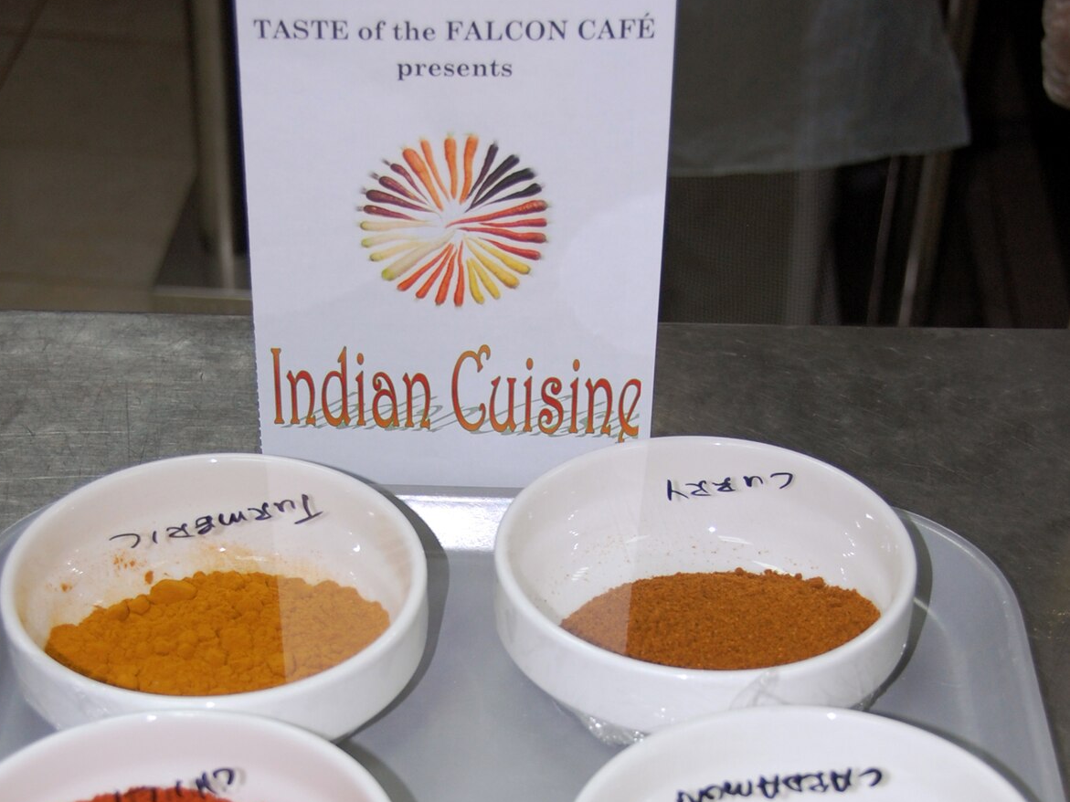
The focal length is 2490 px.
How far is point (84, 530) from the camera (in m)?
0.824
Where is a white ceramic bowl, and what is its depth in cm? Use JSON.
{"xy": [164, 761], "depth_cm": 74.8}
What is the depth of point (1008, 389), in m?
0.945
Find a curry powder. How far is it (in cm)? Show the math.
Location: (723, 617)
Edge pixels: (566, 620), (876, 613)
Apparent span = sqrt((876 - 566)^2 + (620 - 613)^2) = 310 px
Actual span ≈ 9.9 cm
Depth = focal length * actual span / apparent span = 2490 * 9.9 / 310 = 79.5 cm
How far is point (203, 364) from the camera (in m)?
0.959
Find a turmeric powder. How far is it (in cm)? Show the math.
Location: (220, 631)
Edge pixels: (45, 649), (388, 617)
Apparent span = sqrt((388 - 45)^2 + (649 - 617)^2) = 344 px
Actual span ≈ 11.0 cm
Depth = focal length * actual span / apparent span = 2490 * 11.0 / 344 = 79.6 cm
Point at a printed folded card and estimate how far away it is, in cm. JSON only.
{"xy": [452, 191], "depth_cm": 77.4}
